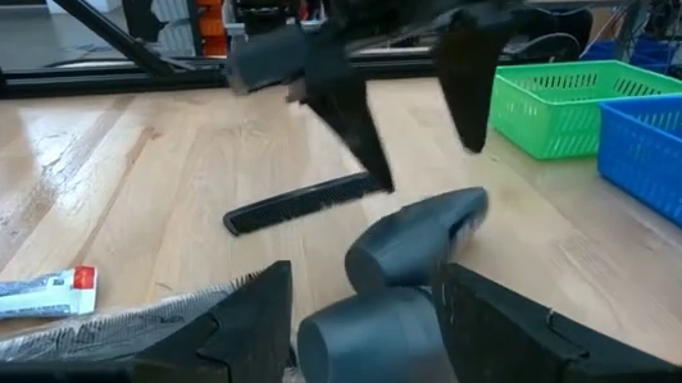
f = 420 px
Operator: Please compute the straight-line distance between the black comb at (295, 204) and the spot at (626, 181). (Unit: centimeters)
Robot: 25.9
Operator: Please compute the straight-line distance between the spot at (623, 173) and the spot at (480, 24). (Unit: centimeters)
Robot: 20.3
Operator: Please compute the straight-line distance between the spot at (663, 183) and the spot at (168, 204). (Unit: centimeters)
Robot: 35.7
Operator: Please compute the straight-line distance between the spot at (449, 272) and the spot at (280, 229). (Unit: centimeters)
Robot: 19.9
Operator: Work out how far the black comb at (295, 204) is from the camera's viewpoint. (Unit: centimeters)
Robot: 31.0
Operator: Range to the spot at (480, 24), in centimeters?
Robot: 22.5
